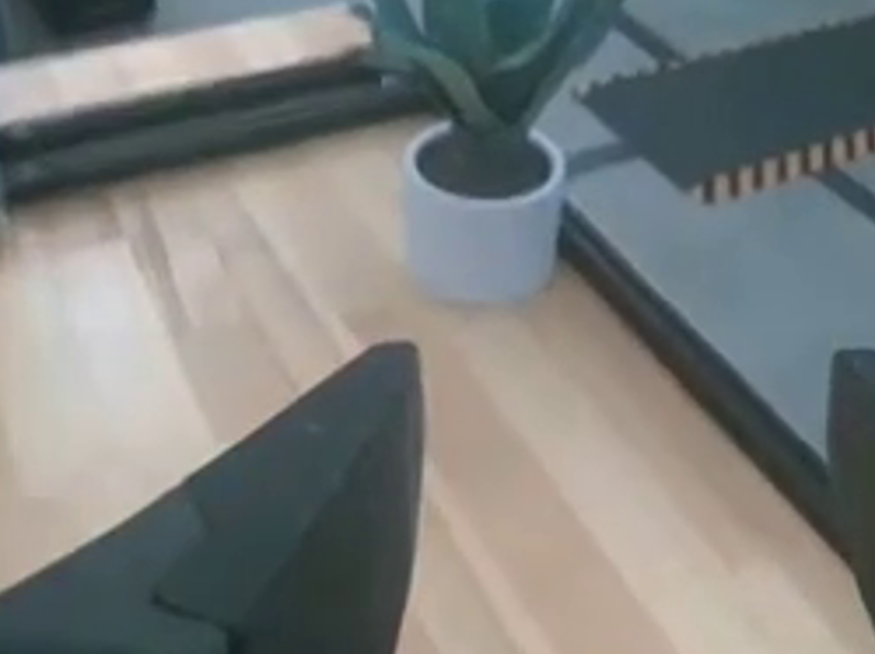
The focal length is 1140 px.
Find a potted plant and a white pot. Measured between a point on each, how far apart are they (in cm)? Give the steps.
Potted plant: pixel (495, 40), depth ≈ 61.1 cm
White pot: pixel (477, 243), depth ≈ 65.9 cm
Gap in the image plane ≈ 11.0 cm
Depth gap = 65.9 - 61.1 = 4.8 cm
Straight-line distance = √(gap in the image plane² + depth gap²) = √(11.0² + 4.8²) = 12.0 cm
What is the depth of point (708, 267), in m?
2.173
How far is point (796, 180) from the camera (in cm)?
244.2
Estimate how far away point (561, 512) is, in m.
0.560
